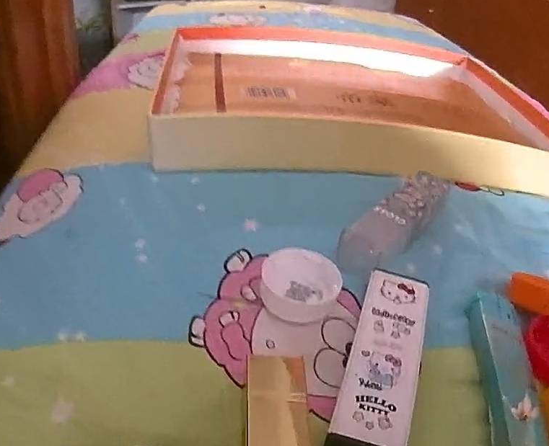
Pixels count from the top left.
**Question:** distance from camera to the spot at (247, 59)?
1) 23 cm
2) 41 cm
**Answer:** 2

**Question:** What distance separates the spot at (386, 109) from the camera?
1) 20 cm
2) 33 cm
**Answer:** 2

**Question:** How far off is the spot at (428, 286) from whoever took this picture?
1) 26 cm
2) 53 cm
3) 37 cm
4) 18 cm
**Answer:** 4

